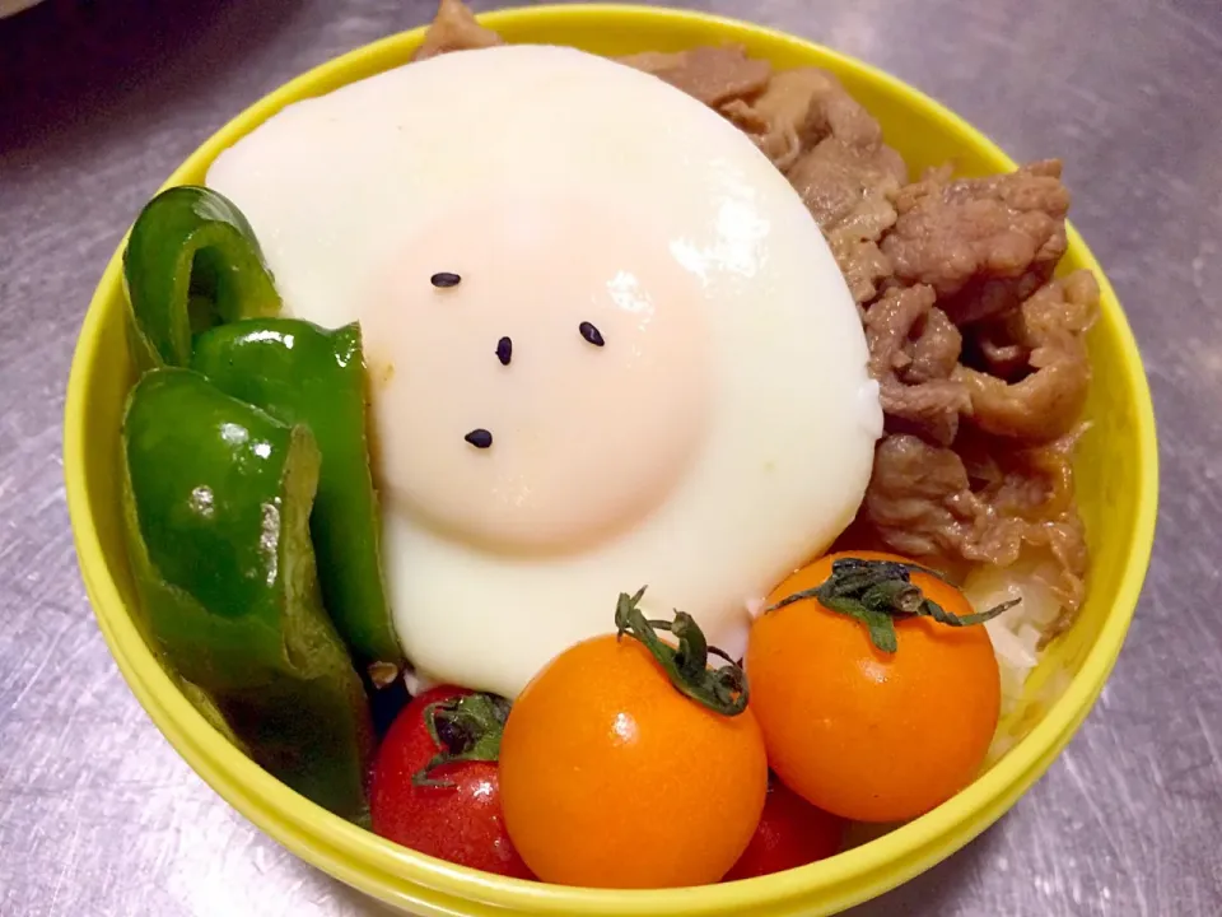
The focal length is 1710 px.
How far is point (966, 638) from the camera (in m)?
0.180
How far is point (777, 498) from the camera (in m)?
0.193
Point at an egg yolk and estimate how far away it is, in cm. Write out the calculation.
Pixel: (535, 371)
Edge pixels: (494, 549), (578, 190)
Size in pixels = sqrt((578 - 494)^2 + (549 - 190)^2) = 369 px
Actual size ≈ 4.1 cm
Depth = focal length * actual size / size in pixels = 1710 * 4.1 / 369 = 19.0 cm
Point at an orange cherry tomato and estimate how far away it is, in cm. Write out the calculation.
Pixel: (628, 773)
Edge pixels: (511, 720), (752, 832)
Size in pixels = sqrt((752 - 511)^2 + (832 - 720)^2) = 266 px
Actual size ≈ 2.7 cm
Depth = focal length * actual size / size in pixels = 1710 * 2.7 / 266 = 17.4 cm
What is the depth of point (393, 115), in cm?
20.3
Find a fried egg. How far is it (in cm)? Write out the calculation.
Pixel: (569, 347)
Edge pixels: (371, 82), (752, 601)
Size in pixels = sqrt((752 - 371)^2 + (601 - 82)^2) = 644 px
Actual size ≈ 7.3 cm
Depth = focal length * actual size / size in pixels = 1710 * 7.3 / 644 = 19.4 cm
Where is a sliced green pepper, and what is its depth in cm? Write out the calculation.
Pixel: (241, 580)
Edge pixels: (161, 369), (348, 817)
Size in pixels = sqrt((348 - 161)^2 + (817 - 369)^2) = 485 px
Actual size ≈ 4.9 cm
Depth = focal length * actual size / size in pixels = 1710 * 4.9 / 485 = 17.3 cm
